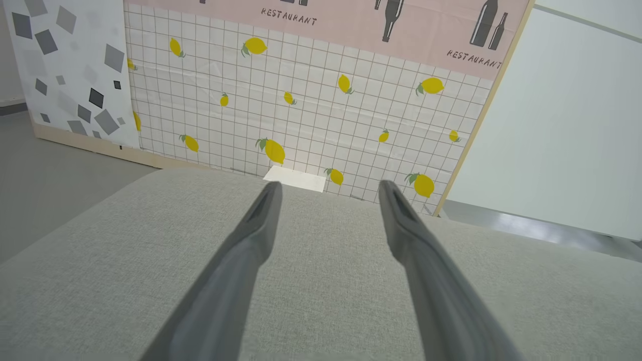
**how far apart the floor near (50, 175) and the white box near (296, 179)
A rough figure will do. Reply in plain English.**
As the crow flies, the floor near (50, 175) to the white box near (296, 179) is 37in.

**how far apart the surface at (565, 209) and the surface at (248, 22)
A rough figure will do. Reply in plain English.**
As the crow flies, the surface at (565, 209) to the surface at (248, 22) is 61in.

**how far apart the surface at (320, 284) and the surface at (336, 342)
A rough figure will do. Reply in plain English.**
As the crow flies, the surface at (320, 284) to the surface at (336, 342) is 2in.

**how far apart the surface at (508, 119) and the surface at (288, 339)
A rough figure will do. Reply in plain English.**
As the crow flies, the surface at (508, 119) to the surface at (288, 339) is 45in.

